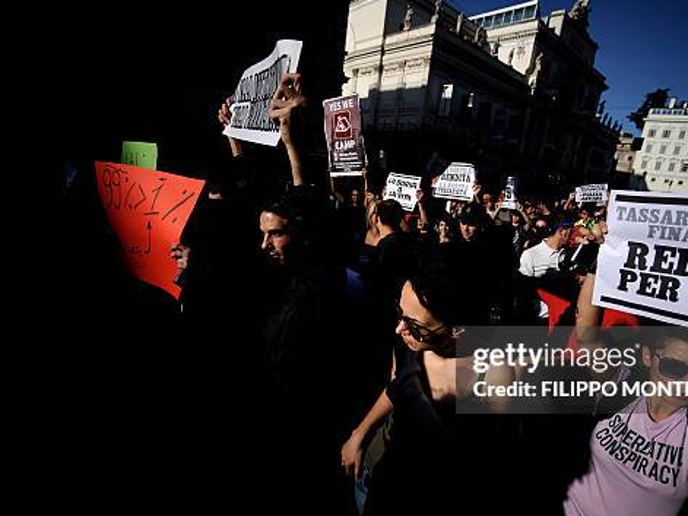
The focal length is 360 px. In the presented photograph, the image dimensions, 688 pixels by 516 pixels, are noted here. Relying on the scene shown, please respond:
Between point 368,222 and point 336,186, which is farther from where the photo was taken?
point 368,222

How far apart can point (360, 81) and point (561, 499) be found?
31.7m

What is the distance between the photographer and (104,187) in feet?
9.37

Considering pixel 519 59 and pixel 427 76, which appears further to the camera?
pixel 519 59

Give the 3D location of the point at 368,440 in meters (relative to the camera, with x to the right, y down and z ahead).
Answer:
(0.16, 1.16, 2.22)

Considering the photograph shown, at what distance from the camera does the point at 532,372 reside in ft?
5.95

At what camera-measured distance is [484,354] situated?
5.79ft

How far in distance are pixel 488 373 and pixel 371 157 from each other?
24986 millimetres

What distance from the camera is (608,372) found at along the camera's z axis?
6.74ft

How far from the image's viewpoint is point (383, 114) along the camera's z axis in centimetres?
2788

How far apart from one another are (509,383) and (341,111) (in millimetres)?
3083

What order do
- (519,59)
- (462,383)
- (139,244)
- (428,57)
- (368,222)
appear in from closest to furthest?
(462,383)
(139,244)
(368,222)
(428,57)
(519,59)

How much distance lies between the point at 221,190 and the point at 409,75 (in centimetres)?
2680

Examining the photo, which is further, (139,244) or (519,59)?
(519,59)

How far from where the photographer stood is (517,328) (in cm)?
380

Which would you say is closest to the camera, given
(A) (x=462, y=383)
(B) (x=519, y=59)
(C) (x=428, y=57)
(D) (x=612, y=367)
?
(A) (x=462, y=383)

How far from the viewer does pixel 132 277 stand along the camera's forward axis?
3.36 m

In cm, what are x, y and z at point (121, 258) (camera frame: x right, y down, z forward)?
(-162, 1, 280)

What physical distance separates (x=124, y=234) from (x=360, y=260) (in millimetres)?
3025

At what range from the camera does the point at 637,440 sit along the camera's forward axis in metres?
1.59

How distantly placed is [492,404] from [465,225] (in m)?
3.52

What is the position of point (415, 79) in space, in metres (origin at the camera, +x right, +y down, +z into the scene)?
(5.18, -12.60, 25.41)

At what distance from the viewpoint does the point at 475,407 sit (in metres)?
1.61
